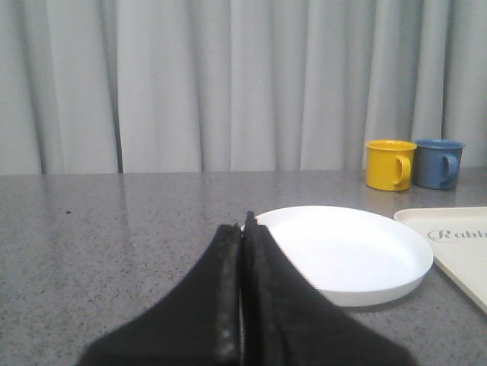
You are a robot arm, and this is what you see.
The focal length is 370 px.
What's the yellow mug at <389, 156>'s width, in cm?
My estimate is 6.8 cm.
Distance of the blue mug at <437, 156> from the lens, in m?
It's 0.576 m away.
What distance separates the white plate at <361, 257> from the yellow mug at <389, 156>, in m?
Looks like 0.241 m.
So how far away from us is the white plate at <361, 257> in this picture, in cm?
Roughly 38.0 cm.
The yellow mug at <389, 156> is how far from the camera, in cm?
Estimated at 57.0 cm.
